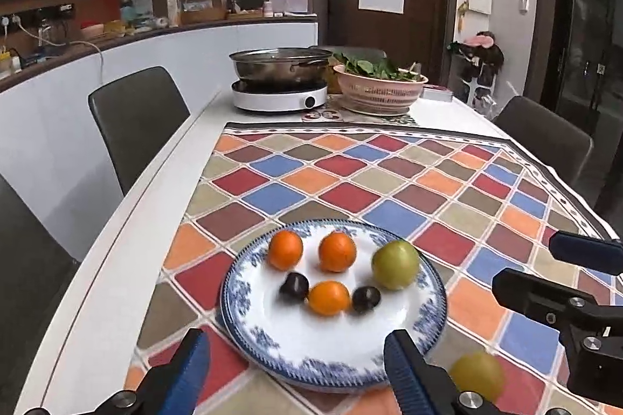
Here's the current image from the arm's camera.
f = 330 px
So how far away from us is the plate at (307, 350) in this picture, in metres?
about 0.271 metres

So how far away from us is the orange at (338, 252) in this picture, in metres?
about 0.327 metres

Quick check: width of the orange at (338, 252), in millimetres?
about 38 millimetres

